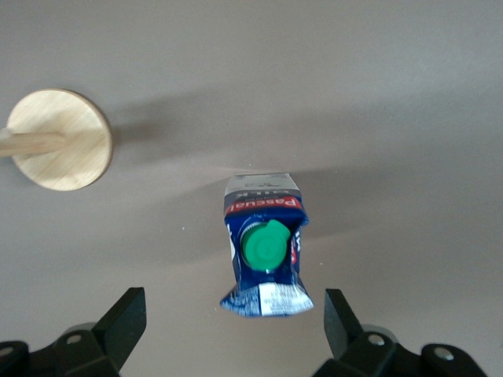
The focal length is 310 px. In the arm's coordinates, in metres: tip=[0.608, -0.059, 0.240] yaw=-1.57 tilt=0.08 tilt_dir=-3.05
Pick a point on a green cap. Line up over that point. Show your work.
Green cap: at (264, 243)
Spot straight below the gripper: (238, 269)
Error right in the picture: about 0.018 m
Error up in the picture: about 0.021 m
Picture right, in the arm's axes = (cos(yaw), sin(yaw)) = (cos(-1.57), sin(-1.57)) = (0.001, -1.000)
Picture up, in the arm's axes = (-sin(yaw), cos(yaw)) = (1.000, 0.001)
Move = error right * picture right + error up * picture up = 0.018 * (0.001, -1.000) + 0.021 * (1.000, 0.001) = (0.021, -0.018) m
Target = tip + move = (0.608, -0.059) + (0.021, -0.018) = (0.629, -0.077) m
Distance to move = sqrt(0.021^2 + (-0.018)^2) = 0.028 m
Lined up before moving (within 0.02 m)? 0.028 >= 0.02, so no
